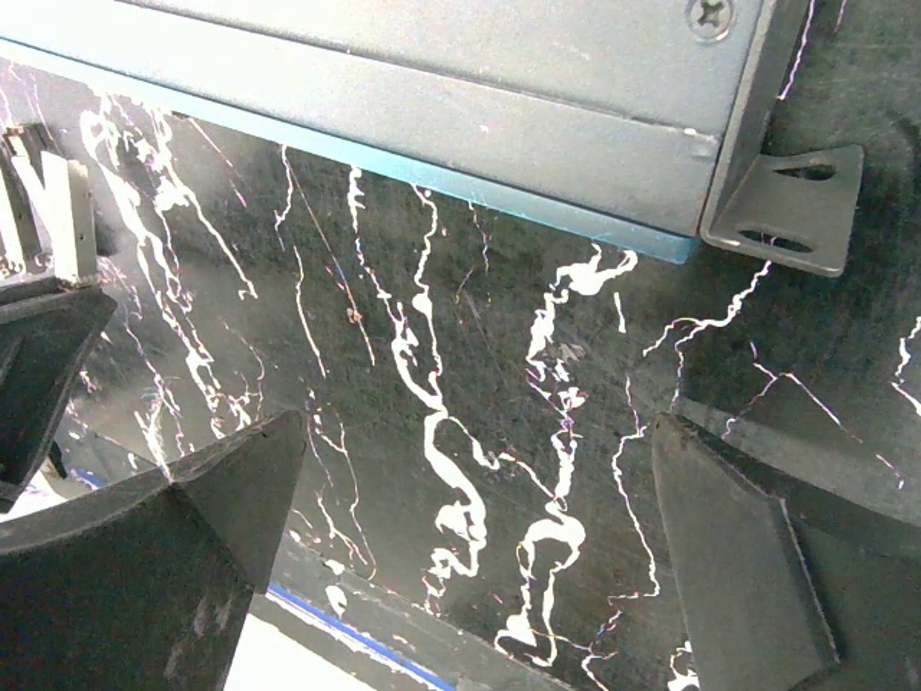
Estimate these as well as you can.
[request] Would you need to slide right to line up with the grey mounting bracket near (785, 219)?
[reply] yes
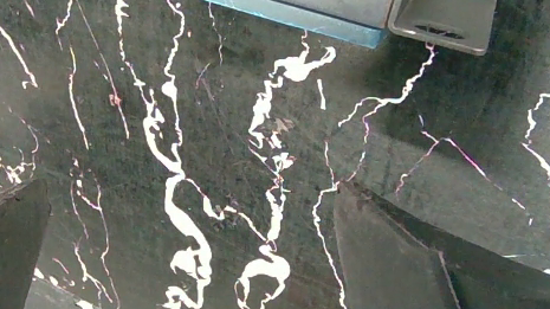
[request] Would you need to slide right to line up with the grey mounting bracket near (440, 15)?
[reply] yes
